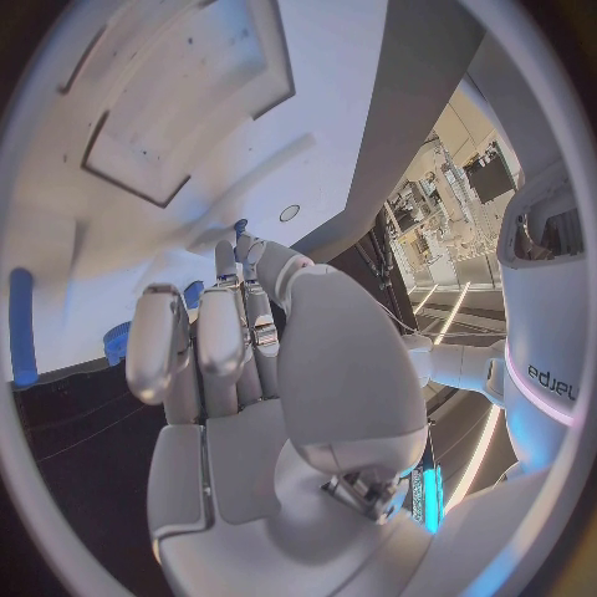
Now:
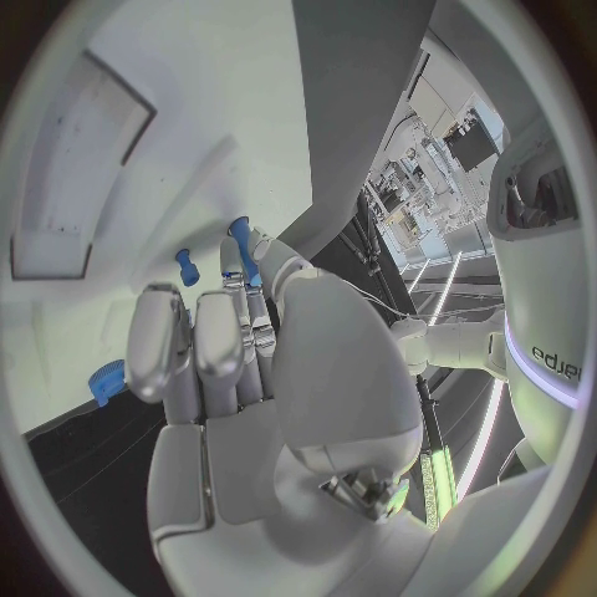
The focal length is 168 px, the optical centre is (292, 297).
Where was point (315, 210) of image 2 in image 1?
[342, 217]
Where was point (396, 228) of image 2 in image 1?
[407, 248]
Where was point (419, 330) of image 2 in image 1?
[425, 346]
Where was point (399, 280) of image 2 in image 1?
[407, 299]
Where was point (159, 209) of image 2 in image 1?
[241, 173]
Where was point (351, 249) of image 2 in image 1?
[365, 260]
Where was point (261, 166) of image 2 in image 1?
[322, 164]
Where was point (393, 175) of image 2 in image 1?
[410, 196]
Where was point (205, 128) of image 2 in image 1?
[298, 119]
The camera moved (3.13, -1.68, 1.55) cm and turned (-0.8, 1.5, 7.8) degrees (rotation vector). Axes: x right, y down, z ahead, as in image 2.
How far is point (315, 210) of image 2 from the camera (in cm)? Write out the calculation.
In image 1: (342, 217)
Lens distortion: too large to triangulate
Depth ≈ 25.7 cm
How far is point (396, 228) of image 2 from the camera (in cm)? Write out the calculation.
In image 1: (407, 248)
Lens distortion: too large to triangulate
Depth ≈ 303.5 cm
